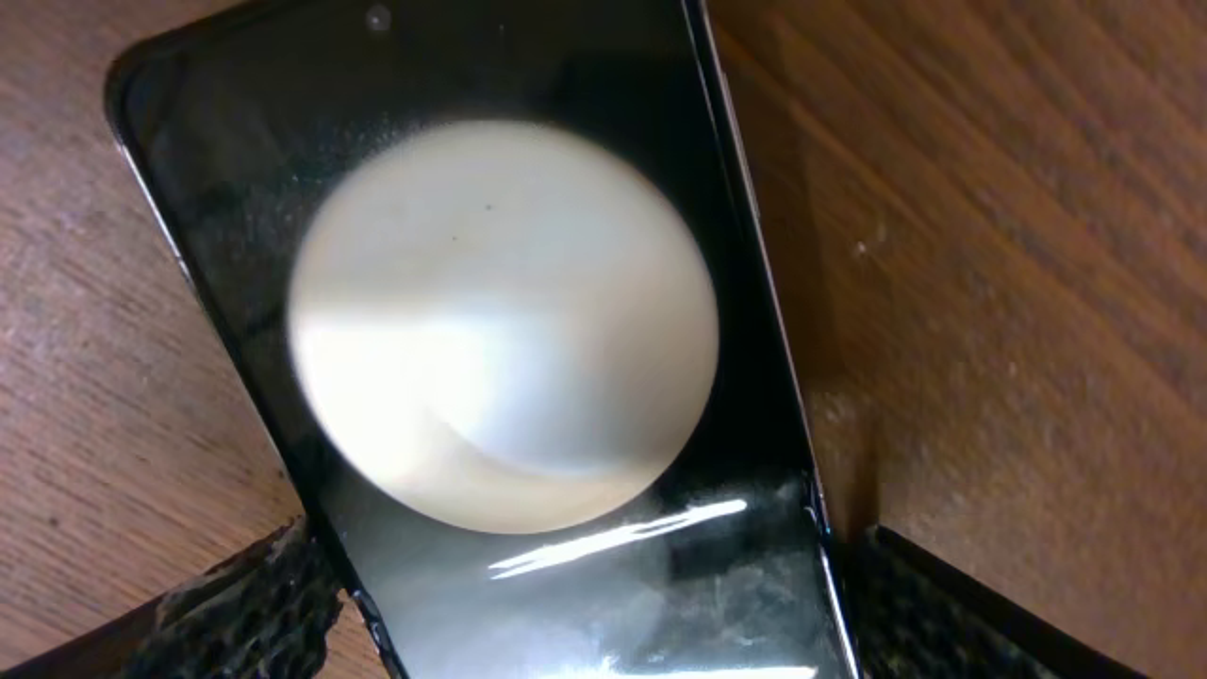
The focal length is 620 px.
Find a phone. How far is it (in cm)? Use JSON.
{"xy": [681, 587], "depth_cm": 9.1}
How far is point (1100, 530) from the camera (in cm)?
9.4
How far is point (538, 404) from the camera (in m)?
0.081
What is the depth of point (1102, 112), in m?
0.078
